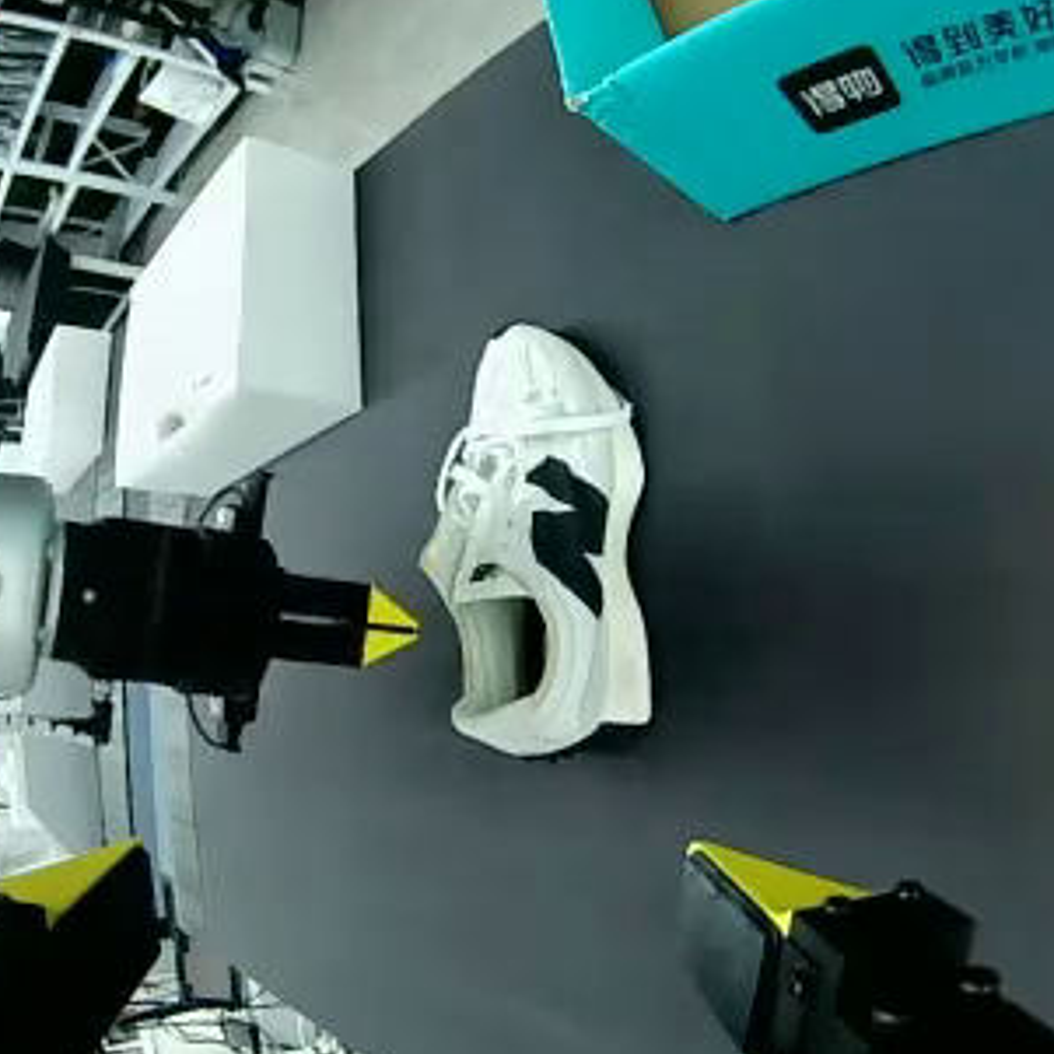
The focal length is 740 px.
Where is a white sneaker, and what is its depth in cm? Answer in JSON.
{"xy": [551, 586], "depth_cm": 41.7}
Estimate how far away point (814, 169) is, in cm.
33.4
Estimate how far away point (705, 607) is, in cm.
42.3
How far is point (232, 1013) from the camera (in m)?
1.881
